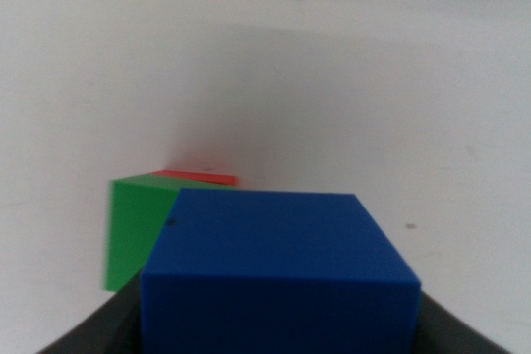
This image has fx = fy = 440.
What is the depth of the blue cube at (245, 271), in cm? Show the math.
True span ~ 5.6 cm
Opposite edges: (143, 271), (412, 271)
Span in pixels = 412 - 143 = 269 px
Depth = focal length * true span / span in pixels = 440 * 5.6 / 269 = 9.2 cm
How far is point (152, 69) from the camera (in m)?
0.29
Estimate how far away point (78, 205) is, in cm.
28.9
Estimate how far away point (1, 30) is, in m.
0.29
